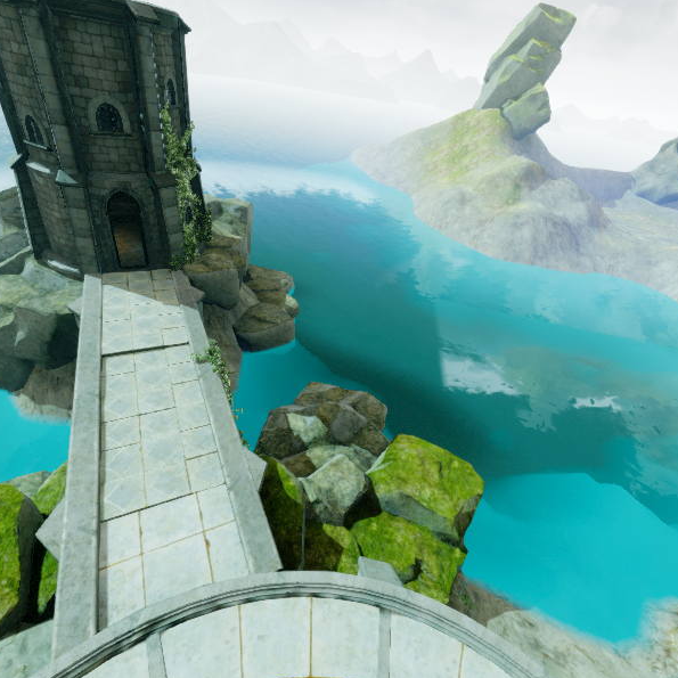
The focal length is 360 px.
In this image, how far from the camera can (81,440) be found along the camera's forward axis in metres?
9.57

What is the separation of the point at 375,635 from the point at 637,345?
3827 centimetres

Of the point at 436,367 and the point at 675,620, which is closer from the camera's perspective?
the point at 675,620

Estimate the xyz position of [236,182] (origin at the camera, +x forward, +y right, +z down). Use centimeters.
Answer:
(6205, -1770, -2693)

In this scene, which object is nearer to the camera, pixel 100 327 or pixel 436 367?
pixel 100 327

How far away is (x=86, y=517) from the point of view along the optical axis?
811 centimetres

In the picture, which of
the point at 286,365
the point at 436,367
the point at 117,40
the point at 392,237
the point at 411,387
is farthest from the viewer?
the point at 392,237

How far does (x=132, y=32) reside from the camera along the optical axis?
1260 centimetres

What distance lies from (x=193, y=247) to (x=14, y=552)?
15.1 m

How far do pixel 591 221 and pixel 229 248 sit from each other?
146ft

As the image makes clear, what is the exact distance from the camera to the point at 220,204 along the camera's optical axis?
2574cm

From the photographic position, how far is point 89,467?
9.02m

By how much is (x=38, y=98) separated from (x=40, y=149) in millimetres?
1924

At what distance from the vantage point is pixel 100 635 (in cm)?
658

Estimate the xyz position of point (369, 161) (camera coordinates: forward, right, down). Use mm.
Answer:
(67830, 5689, -33244)

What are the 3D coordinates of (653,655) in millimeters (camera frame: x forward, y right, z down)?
(12379, 10335, 10411)

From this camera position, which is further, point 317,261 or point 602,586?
point 317,261

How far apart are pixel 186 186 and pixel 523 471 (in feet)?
82.7

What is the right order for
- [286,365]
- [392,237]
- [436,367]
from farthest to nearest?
[392,237] → [436,367] → [286,365]

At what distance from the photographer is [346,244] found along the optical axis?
49141 millimetres

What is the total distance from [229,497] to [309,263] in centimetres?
3562

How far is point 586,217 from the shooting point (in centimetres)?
4441

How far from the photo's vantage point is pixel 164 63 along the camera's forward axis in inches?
570
